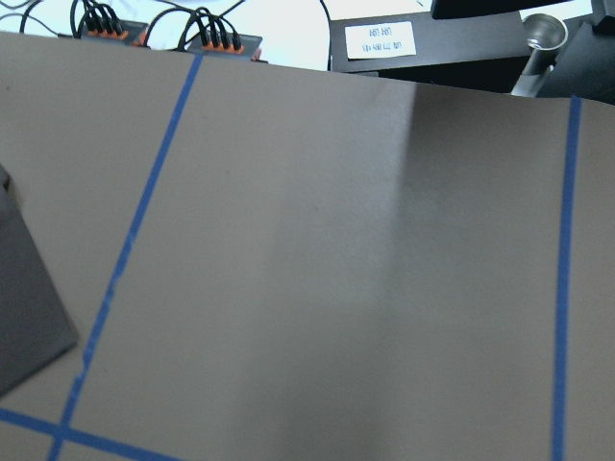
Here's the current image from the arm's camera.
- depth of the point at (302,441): 363mm
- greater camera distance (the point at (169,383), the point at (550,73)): the point at (550,73)
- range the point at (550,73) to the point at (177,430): 547mm
